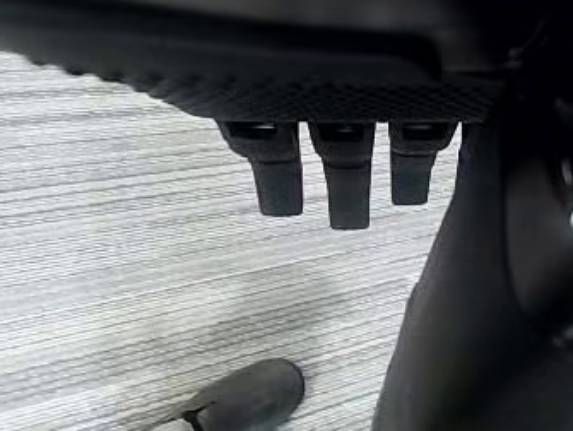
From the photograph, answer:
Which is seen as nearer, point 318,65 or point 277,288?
point 318,65

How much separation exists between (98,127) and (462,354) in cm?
62.5

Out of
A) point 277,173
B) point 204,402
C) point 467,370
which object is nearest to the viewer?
point 467,370

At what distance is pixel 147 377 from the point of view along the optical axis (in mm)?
601

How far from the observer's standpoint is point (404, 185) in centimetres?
15.1

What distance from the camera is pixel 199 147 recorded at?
25.06 inches

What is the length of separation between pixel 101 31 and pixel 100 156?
0.59m

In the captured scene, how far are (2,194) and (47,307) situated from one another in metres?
0.13

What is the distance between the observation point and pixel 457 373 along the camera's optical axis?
0.07 metres

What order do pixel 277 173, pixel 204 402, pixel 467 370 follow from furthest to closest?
pixel 204 402, pixel 277 173, pixel 467 370

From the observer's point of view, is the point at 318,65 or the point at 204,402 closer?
the point at 318,65

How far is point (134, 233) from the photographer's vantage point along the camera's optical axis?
0.62 metres

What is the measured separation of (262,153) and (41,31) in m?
0.06

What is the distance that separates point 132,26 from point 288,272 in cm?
56.0

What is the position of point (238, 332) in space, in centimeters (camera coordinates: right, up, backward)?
(-4.8, -12.7, -60.9)

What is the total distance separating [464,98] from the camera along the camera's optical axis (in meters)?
0.07

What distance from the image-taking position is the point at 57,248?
61.8 centimetres

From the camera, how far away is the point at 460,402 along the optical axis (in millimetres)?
68

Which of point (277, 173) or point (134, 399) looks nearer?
point (277, 173)

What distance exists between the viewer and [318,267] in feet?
2.04

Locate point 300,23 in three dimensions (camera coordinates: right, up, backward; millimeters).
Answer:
(2, 22, -61)

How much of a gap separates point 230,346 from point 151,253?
0.430 ft

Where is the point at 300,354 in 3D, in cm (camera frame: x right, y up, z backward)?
(1.8, -15.4, -60.7)
